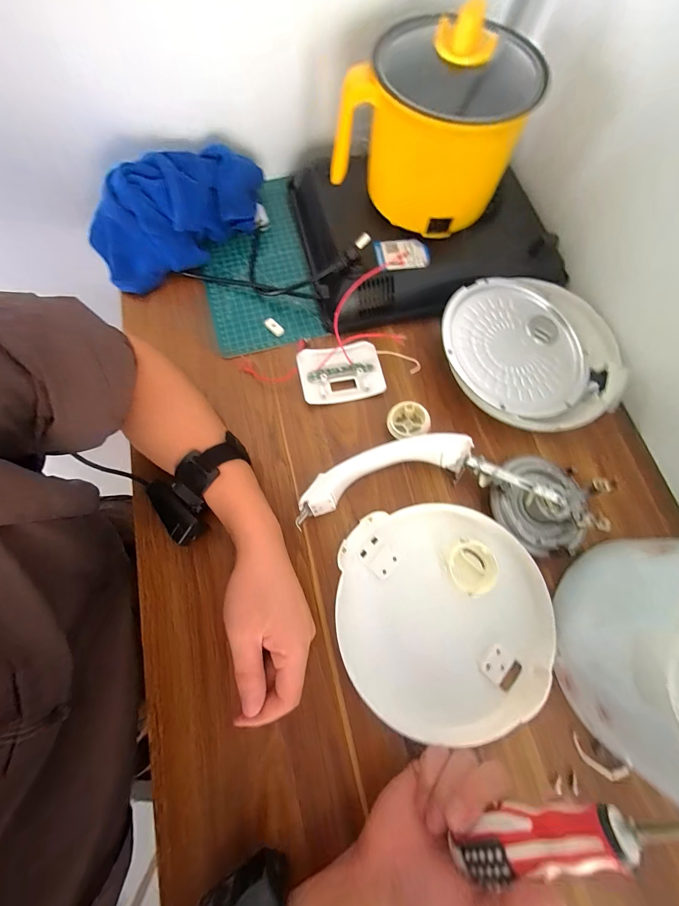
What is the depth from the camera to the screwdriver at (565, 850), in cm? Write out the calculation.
Edge pixels: (449, 850), (678, 823)
Real span parallel to the image plane ≈ 13.2 cm
Span in the image = √((678 - 449)² + (850 - 823)²) = 231 px
Focal length ≈ 330 px
Depth = focal length × real span / span in the image = 330 × 13.2 / 231 = 18.9 cm
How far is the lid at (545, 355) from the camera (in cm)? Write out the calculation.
Edge pixels: (445, 355), (621, 355)
Real span parallel to the image plane ≈ 21.0 cm
Span in the image = 621 - 445 = 176 px
Depth = focal length × real span / span in the image = 330 × 21.0 / 176 = 39.4 cm
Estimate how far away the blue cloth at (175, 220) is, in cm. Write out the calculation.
Edge pixels: (89, 226), (256, 226)
Real span parallel to the image plane ≈ 22.0 cm
Span in the image = 256 - 89 = 167 px
Depth = focal length × real span / span in the image = 330 × 22.0 / 167 = 43.5 cm
